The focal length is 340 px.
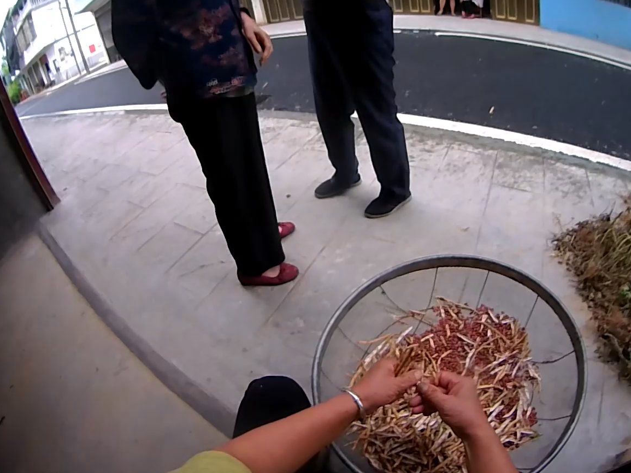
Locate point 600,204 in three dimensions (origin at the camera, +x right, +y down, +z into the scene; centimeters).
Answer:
(143.8, -12.8, 125.3)

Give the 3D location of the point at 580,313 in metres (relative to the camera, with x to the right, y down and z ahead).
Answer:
(0.909, 0.285, 0.880)

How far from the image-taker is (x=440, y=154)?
1815 millimetres

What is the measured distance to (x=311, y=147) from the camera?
2.08 m

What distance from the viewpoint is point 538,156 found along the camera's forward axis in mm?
1657

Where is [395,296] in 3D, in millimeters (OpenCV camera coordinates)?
(282, 217, 1175)

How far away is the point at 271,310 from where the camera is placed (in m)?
1.22

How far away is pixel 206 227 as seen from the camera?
1.68 meters

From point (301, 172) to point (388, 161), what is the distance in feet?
2.16

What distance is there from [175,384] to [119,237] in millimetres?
1024

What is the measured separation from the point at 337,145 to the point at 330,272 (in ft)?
1.79

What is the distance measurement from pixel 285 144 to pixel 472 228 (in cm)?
135.6

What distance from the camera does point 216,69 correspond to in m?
0.75

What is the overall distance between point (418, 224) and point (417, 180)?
1.176 ft

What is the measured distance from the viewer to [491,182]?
1.56 metres

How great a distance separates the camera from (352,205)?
1595mm

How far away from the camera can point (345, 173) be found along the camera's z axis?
1580mm
